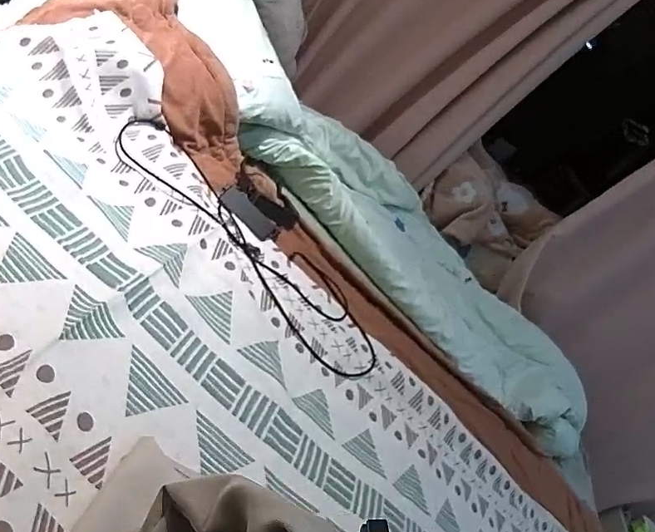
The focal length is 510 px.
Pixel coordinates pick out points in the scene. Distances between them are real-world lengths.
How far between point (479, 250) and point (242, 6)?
1019 mm

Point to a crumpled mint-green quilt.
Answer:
(419, 257)

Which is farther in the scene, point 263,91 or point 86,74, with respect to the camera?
point 263,91

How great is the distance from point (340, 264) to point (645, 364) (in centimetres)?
124.7

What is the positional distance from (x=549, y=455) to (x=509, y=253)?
68.2cm

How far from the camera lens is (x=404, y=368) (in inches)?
30.65

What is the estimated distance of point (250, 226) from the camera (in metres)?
0.760

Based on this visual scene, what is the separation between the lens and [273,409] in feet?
1.666

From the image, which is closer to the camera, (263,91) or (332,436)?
(332,436)

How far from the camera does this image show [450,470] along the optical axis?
0.703 m

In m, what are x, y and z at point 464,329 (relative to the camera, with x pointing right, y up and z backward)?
(0.308, -0.137, -1.127)

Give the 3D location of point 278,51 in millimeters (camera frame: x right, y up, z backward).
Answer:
(-128, 588, -1295)

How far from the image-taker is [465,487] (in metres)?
0.699

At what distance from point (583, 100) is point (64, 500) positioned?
2.001 metres

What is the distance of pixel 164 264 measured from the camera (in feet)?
1.727

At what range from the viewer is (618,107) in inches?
66.45

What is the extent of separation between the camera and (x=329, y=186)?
103.7 centimetres
